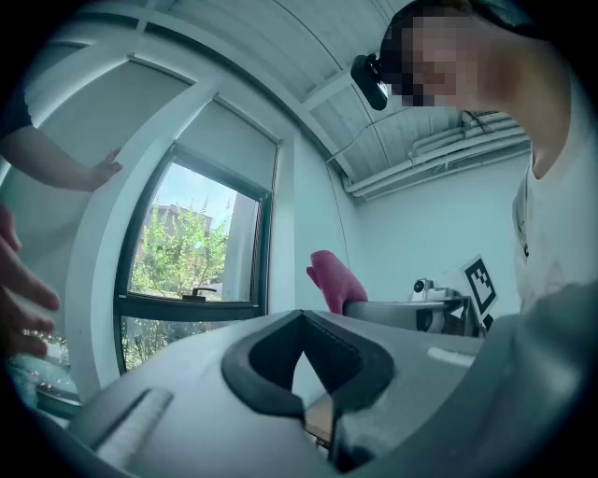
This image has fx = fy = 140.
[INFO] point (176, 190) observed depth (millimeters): 631
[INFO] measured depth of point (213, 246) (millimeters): 758
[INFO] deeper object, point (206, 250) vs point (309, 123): point (309, 123)
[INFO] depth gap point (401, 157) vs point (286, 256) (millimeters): 832
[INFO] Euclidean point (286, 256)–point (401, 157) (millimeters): 2200
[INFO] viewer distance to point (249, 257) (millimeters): 929
